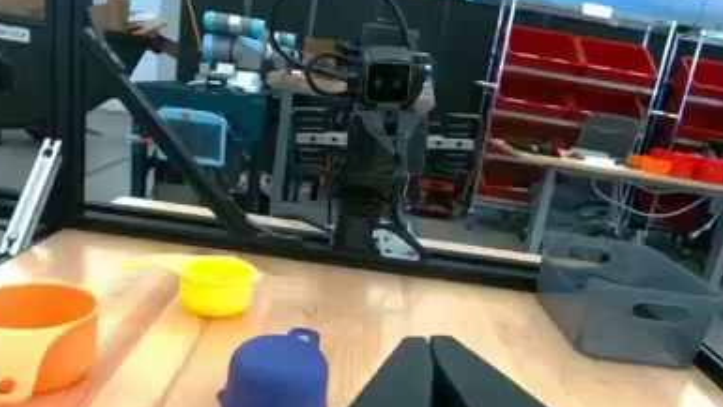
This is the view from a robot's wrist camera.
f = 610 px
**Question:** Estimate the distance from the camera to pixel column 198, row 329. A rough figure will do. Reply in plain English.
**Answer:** The distance from the camera to pixel column 198, row 329 comes out to 53 centimetres.

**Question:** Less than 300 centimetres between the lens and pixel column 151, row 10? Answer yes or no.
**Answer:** No

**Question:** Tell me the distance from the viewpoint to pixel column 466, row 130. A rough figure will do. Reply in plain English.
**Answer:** From where the picture was taken, pixel column 466, row 130 is about 63 centimetres away.

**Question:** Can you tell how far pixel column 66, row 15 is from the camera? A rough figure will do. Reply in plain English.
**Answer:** The camera sees pixel column 66, row 15 at a depth of 68 centimetres.

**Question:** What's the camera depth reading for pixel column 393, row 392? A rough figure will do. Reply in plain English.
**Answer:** The camera sees pixel column 393, row 392 at a depth of 8 centimetres.

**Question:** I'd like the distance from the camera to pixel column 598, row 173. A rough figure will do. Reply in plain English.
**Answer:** From the lens, pixel column 598, row 173 is about 314 centimetres away.

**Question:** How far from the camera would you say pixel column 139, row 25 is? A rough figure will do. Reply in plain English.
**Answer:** The distance from the camera to pixel column 139, row 25 is 427 centimetres.

